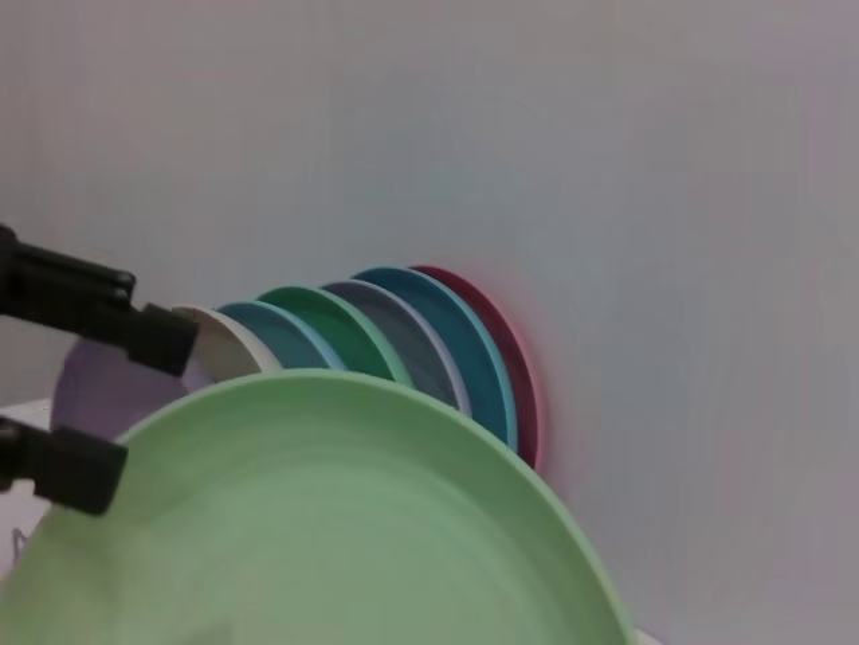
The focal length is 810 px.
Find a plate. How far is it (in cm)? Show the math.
Pixel: (473, 348)
Edge pixels: (391, 267), (514, 413)
Apparent size = sqrt((514 - 391)^2 + (413 - 267)^2) = 191 px
Real size: about 11.2 cm
Depth = focal length * real size / apparent size = 810 * 11.2 / 191 = 47.5 cm
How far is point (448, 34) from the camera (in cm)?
44.1
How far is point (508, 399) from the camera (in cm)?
45.6
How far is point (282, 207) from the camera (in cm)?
57.6
